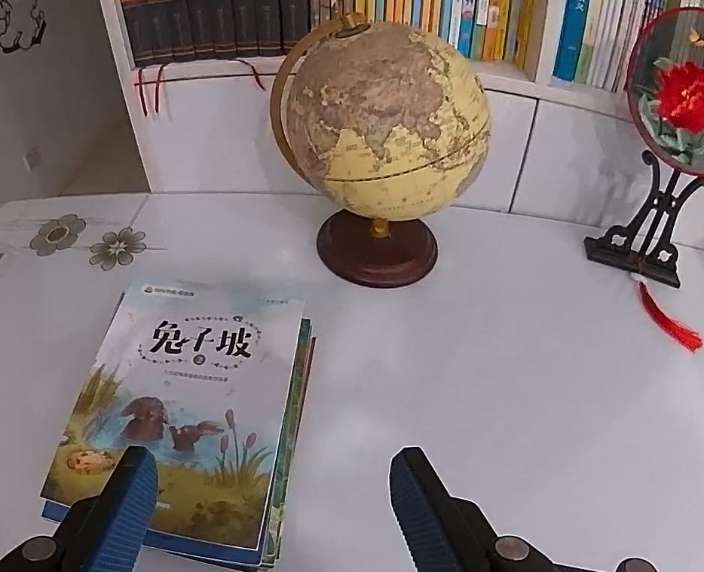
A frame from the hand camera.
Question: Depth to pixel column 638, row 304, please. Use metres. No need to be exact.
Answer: About 0.51 m from the camera.

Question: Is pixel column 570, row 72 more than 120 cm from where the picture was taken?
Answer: No

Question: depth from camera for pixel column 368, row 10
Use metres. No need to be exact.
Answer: It's about 0.47 m away.

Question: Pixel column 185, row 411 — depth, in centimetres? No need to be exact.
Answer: Pixel column 185, row 411 sits about 32 cm away.

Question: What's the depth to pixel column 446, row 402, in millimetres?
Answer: Depth: 406 mm.

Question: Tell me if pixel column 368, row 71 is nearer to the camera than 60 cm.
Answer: Yes

